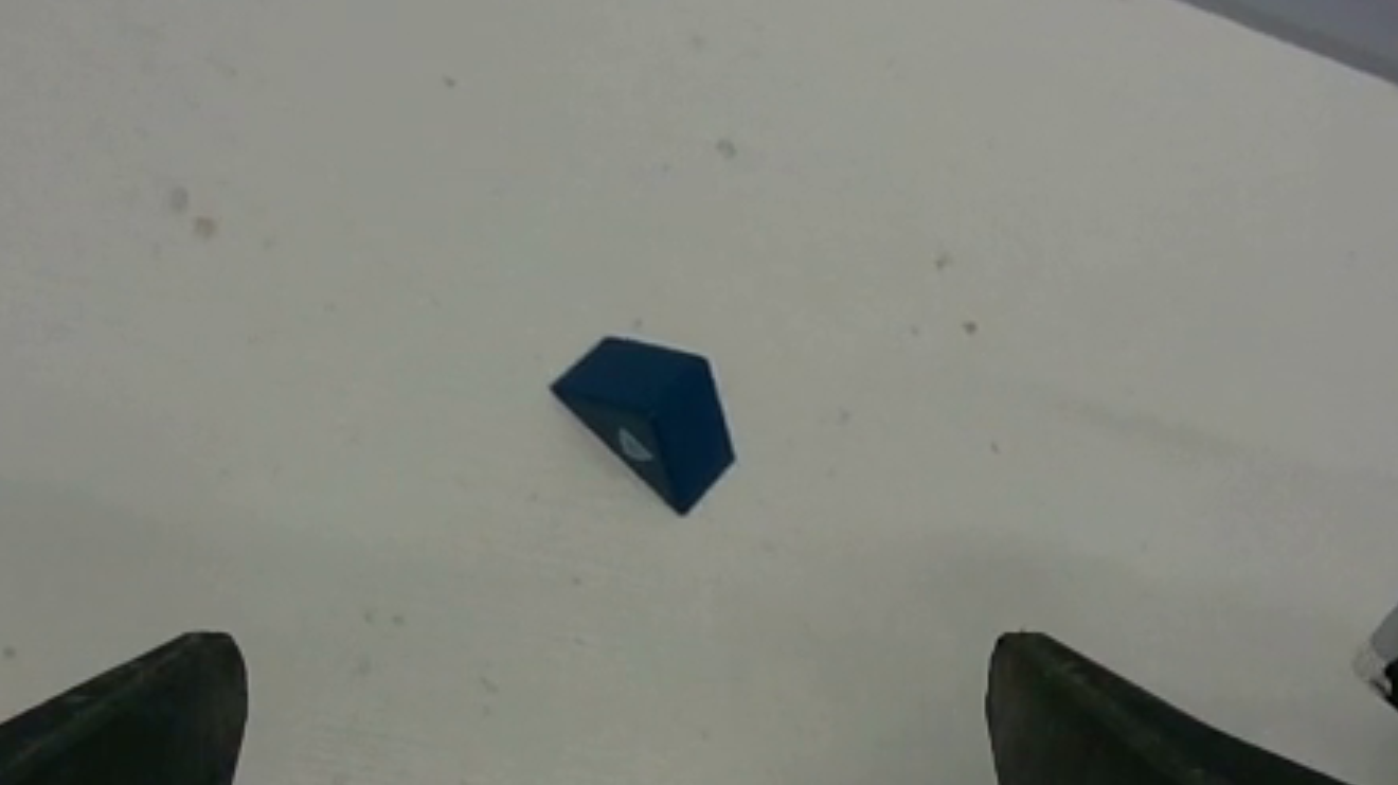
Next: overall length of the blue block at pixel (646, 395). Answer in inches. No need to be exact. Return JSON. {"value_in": 2}
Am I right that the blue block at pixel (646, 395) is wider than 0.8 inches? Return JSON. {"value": true}
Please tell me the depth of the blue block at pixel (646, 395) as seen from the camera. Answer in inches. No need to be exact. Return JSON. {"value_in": 14}
